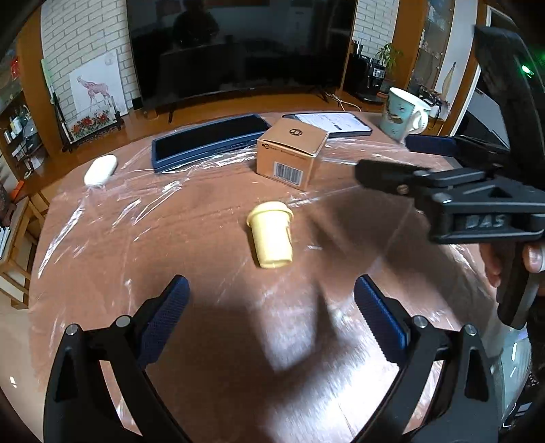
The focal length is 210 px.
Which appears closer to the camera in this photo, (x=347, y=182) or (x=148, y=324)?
(x=148, y=324)

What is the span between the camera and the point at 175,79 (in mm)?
802

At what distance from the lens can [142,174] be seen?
0.214 meters

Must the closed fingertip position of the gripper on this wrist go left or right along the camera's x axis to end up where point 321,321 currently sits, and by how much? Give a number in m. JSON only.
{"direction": "right", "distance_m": 0.037}

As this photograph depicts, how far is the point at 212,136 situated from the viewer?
23.5 centimetres

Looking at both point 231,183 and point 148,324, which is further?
point 231,183

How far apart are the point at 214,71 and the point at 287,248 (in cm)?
111.0

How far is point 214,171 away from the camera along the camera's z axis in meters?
0.220

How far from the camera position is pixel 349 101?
1170mm

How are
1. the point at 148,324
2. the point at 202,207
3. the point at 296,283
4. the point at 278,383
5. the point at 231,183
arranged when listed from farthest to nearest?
the point at 231,183, the point at 202,207, the point at 296,283, the point at 278,383, the point at 148,324

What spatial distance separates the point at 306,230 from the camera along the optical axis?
18.2 cm

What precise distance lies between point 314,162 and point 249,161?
0.267 feet

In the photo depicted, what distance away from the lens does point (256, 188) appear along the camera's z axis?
0.684 ft

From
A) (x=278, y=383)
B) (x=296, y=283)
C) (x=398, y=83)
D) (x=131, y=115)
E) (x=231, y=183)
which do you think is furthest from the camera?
(x=398, y=83)

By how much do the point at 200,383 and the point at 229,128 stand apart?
27.0 centimetres

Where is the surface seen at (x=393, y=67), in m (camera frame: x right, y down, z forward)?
(1.062, -1.336, 1.192)

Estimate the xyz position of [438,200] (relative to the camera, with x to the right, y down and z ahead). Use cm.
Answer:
(8.2, -1.1, 7.8)

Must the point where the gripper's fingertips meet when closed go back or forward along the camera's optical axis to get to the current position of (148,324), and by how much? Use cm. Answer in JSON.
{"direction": "back", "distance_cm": 6.6}

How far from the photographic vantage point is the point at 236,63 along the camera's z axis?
0.858 meters

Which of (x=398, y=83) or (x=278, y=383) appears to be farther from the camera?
(x=398, y=83)

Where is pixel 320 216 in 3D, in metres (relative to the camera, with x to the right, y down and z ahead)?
(0.047, -0.005, 0.191)

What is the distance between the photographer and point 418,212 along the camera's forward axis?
203mm

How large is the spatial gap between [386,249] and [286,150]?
13.0 cm

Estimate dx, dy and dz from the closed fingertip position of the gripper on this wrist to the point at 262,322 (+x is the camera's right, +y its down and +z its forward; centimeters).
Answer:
(-0.6, 3.5, 0.4)

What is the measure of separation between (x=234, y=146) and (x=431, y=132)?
223.8cm

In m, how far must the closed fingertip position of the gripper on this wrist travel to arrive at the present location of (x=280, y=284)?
0.026

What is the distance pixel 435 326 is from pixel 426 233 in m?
0.104
